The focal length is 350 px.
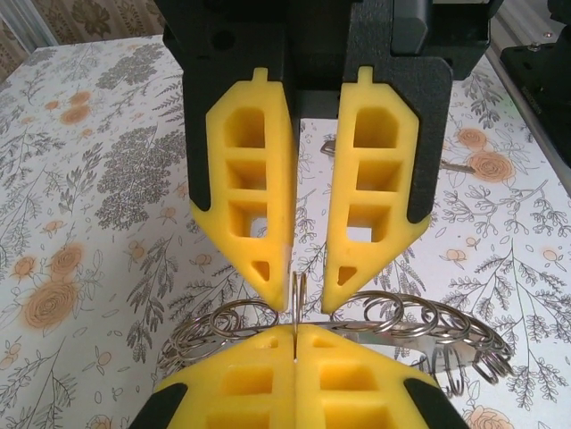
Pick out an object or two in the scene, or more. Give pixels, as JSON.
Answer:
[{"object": "keyring", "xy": [428, 325]}]

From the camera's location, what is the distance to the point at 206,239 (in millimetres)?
305

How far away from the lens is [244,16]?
90 millimetres

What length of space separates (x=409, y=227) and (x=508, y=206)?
25.2 cm

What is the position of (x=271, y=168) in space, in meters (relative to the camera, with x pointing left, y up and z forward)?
(0.004, 0.012, 0.091)

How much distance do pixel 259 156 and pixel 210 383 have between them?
5.4 cm

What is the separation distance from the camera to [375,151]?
8.7cm

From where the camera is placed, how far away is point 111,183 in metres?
0.366

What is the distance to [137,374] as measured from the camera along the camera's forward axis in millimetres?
241

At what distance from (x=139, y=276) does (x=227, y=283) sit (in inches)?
3.03

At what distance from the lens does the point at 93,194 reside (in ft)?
1.177

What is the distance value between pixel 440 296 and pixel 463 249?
4.6 cm

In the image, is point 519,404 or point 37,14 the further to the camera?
point 37,14

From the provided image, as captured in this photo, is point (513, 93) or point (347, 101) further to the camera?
point (513, 93)

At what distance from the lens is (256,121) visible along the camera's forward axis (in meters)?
0.095

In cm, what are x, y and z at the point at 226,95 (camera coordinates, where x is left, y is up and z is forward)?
(1.6, 3.1, 9.0)

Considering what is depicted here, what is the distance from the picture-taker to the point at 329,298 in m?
0.094

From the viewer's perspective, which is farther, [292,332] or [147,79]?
[147,79]
